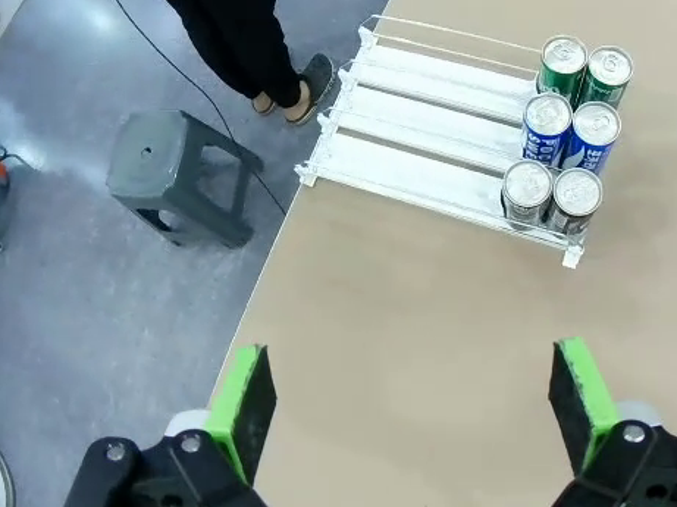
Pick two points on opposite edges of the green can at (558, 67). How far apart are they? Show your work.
True span ≈ 4.8 cm
Opposite edges: (541, 65), (583, 72)
Span in pixels = √((583 − 541)² + (72 − 65)²) = 43 px
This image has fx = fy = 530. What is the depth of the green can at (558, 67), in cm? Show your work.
Depth = focal length × true span ÷ span in pixels = 530 × 4.8 ÷ 43 = 59.2 cm
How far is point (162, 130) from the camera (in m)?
1.339
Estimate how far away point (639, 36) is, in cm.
71.4
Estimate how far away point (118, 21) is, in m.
2.098
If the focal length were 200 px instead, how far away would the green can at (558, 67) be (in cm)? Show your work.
Depth = focal length × true span ÷ span in pixels = 200 × 4.8 ÷ 43 = 22.3 cm
